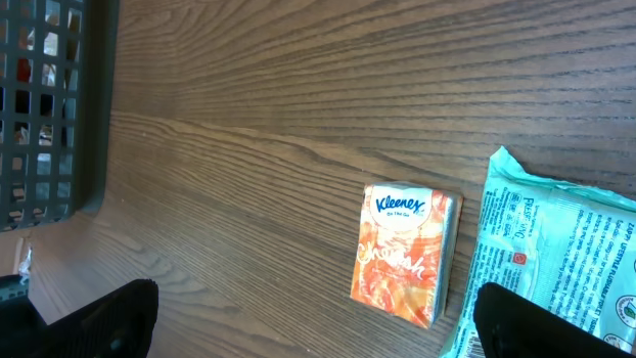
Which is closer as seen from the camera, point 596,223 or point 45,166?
point 596,223

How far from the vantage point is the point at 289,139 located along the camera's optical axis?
0.267m

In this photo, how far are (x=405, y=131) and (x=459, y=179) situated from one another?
0.147ft

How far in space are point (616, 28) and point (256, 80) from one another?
237mm

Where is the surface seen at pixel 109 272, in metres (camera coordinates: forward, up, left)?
(0.467, -0.132, 0.294)

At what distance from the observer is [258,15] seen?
28.9 cm

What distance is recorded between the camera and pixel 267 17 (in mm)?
283

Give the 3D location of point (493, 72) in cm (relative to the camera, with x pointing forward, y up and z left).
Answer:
(18.1, 5.9, -9.6)

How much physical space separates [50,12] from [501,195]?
50.3 cm

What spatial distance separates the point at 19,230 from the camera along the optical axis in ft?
2.224

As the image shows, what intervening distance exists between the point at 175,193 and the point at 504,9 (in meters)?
0.338

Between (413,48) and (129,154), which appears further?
(129,154)

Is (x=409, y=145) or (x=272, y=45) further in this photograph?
(x=272, y=45)

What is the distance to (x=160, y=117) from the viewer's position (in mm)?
384

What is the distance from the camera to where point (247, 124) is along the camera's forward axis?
29.7 cm

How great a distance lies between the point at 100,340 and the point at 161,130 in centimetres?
35.0

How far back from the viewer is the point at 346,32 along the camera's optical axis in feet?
0.775

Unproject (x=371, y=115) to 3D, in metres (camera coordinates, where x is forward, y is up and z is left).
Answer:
(0.225, 0.043, -0.036)

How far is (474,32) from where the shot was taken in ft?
0.611

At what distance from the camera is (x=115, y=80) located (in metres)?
0.455

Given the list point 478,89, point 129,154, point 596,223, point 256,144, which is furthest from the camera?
point 129,154

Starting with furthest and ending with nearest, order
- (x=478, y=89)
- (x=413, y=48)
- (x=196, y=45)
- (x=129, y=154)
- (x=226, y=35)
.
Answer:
(x=129, y=154)
(x=196, y=45)
(x=226, y=35)
(x=413, y=48)
(x=478, y=89)

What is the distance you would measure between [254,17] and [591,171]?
0.270m
